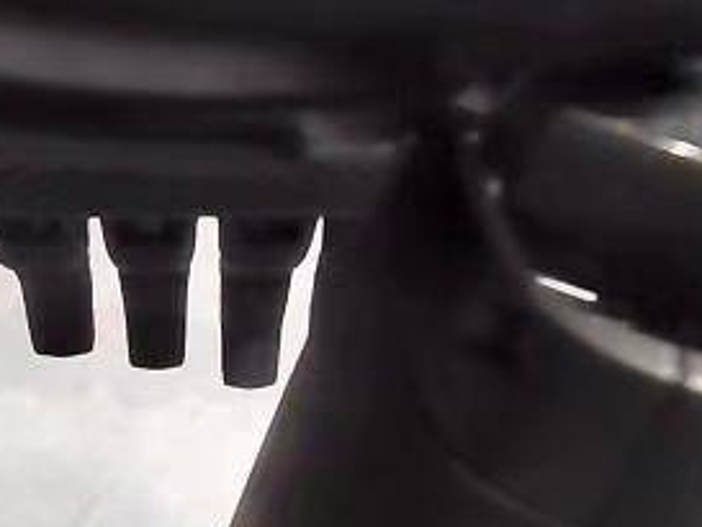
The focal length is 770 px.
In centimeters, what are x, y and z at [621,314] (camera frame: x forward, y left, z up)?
(5.9, -1.9, -0.4)

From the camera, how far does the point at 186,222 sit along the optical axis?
149 mm

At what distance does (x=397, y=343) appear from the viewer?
62 millimetres

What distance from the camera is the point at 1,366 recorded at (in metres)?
0.283

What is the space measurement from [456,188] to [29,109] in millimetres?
32

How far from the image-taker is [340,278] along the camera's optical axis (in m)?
0.069

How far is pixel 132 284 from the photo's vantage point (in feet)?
0.536

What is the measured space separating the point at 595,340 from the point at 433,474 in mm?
16

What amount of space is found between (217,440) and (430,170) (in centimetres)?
22.9

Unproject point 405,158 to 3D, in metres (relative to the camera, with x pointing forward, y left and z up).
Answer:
(0.063, -0.004, 0.008)

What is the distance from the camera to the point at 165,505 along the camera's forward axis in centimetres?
27.8

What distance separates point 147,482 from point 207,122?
0.808 ft

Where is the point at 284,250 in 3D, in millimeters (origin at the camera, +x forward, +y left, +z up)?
(134, 12, 2)

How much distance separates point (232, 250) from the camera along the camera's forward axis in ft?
0.474

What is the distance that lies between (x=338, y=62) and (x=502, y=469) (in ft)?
0.102

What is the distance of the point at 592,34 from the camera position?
0.180 ft

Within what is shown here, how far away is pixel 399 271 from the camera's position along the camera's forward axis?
6.2 cm
